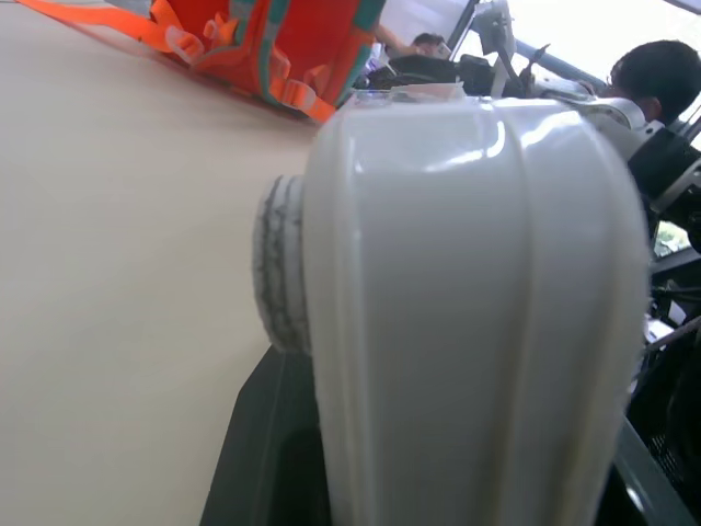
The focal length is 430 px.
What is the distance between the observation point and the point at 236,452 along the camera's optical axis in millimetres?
59

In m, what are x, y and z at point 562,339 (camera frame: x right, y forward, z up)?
(0.026, 0.052, -0.009)

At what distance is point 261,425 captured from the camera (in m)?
0.060

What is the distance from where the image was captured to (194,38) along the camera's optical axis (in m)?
0.387

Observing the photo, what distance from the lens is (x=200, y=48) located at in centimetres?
39.0

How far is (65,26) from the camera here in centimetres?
37.0

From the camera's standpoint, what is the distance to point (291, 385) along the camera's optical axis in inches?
2.50

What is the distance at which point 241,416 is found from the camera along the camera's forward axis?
63 millimetres

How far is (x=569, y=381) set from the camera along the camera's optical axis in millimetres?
53

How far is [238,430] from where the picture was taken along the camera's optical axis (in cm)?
6.1

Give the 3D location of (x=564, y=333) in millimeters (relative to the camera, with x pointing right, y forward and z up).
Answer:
(26, 51, -8)
